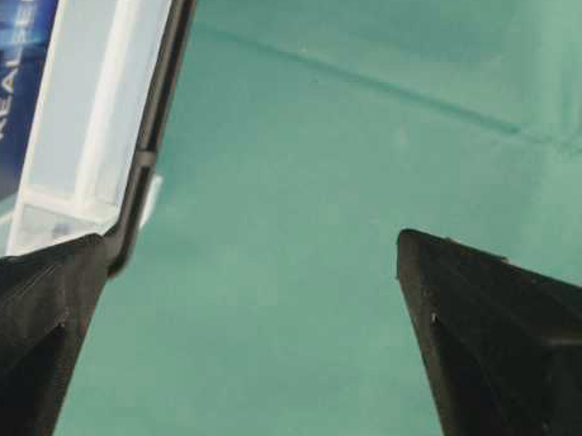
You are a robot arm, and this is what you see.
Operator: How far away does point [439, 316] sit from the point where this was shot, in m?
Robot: 0.137 meters
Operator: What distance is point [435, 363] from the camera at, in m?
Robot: 0.140 meters
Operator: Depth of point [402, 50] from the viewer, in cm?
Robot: 36.8 centimeters
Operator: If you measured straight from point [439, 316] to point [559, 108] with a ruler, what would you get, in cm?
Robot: 25.8 centimeters
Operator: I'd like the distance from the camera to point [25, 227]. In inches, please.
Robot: 8.8 inches
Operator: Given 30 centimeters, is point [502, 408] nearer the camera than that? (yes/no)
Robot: yes
